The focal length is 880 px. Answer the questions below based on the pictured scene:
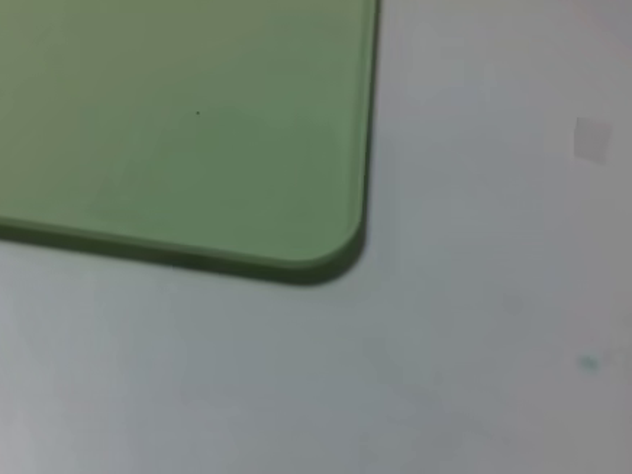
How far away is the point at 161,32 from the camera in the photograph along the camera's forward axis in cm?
46.7

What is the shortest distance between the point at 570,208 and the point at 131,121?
0.727 ft

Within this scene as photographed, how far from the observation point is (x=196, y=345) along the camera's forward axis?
1.231 feet

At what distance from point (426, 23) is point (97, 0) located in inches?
7.14

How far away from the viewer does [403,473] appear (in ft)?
1.181

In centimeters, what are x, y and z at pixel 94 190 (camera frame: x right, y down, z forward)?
(-10.3, -2.2, 40.8)

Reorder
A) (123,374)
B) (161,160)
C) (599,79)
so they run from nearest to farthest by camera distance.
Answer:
(123,374), (161,160), (599,79)

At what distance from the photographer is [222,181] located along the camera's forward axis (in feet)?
1.381

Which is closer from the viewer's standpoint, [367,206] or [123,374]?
[123,374]

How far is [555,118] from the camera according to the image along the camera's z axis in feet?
1.576

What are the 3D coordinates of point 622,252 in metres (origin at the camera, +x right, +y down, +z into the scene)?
(0.148, 0.008, 0.439)

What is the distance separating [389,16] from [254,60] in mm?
87

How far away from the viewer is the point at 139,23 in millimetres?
468

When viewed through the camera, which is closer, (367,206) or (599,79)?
(367,206)

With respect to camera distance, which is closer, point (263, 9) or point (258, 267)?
point (258, 267)

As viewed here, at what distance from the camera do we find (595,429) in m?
0.385

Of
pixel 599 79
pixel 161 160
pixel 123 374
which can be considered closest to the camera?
pixel 123 374

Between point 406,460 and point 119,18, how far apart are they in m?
0.272

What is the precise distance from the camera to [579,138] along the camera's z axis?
475mm

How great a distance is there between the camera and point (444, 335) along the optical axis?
39.8 cm

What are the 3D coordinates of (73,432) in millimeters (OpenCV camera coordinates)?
(-97, 78, 346)

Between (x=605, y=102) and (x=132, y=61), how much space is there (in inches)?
9.97

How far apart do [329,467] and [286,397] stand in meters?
0.034
